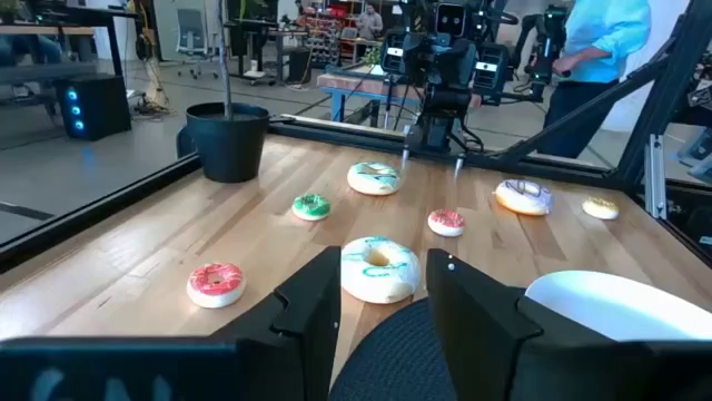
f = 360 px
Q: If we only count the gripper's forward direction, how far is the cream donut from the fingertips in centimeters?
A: ~20.3 centimetres
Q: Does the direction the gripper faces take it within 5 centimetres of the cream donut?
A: no
